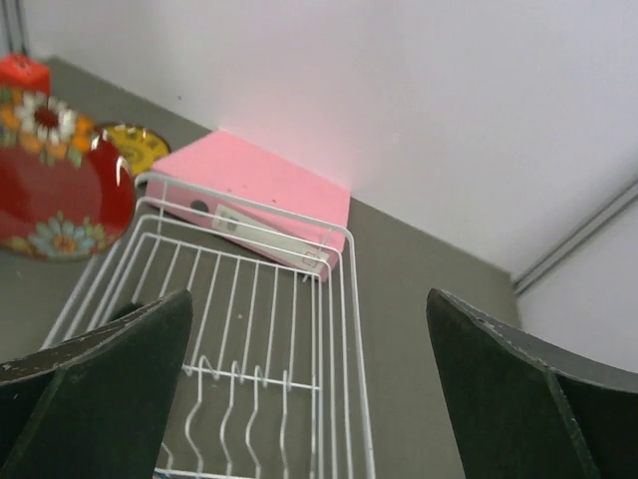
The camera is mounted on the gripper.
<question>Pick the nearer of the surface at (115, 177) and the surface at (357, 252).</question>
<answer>surface at (115, 177)</answer>
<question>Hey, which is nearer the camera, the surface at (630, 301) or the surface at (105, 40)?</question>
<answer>surface at (630, 301)</answer>
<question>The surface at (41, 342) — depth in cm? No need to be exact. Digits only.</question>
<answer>43</answer>
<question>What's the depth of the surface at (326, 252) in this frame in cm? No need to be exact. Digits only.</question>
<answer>61</answer>
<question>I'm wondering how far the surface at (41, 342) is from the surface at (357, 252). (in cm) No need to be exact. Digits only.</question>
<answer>50</answer>
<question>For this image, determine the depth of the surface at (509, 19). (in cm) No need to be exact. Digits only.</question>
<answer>60</answer>
